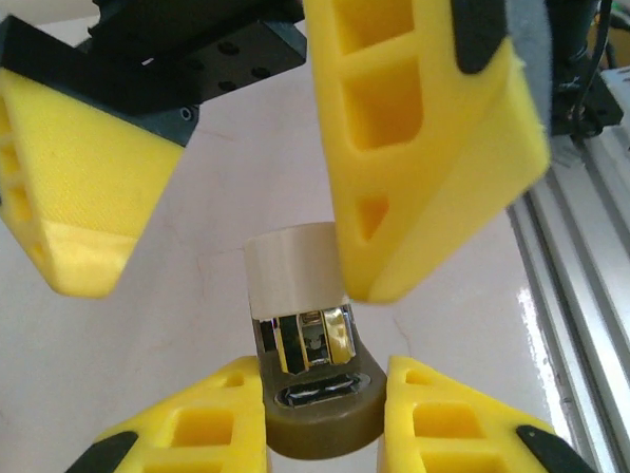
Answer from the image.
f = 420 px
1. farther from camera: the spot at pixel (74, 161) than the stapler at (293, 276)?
yes
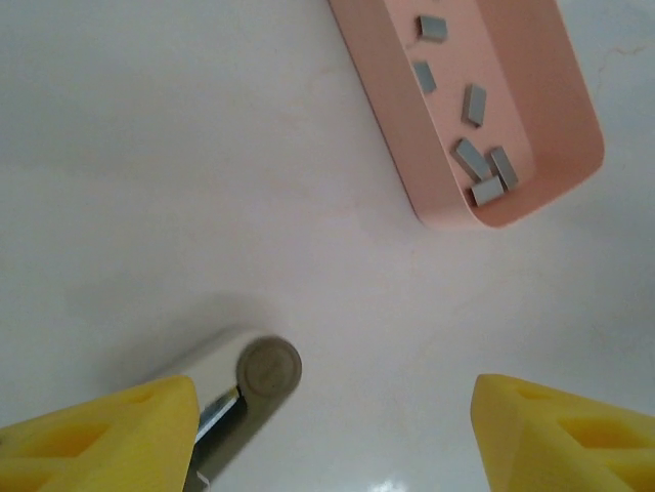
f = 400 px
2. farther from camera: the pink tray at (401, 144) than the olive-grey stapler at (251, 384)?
yes
